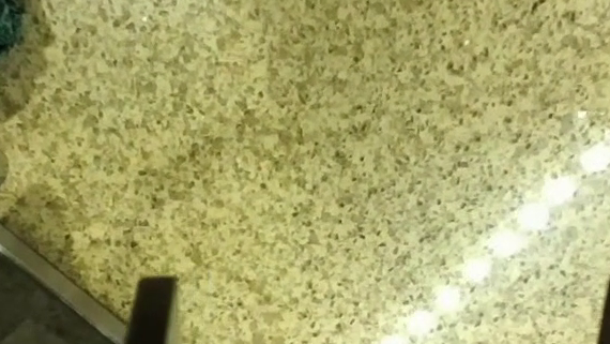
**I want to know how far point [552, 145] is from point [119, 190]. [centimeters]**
21.9 cm

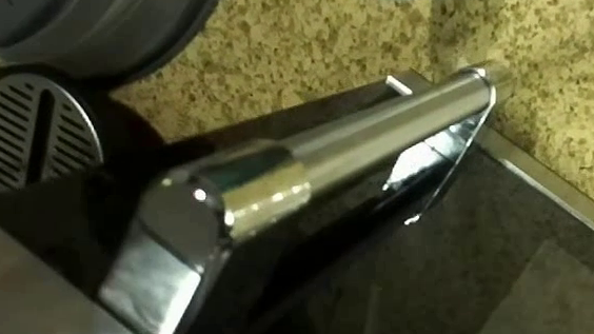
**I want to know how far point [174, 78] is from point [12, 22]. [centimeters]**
9.1 cm

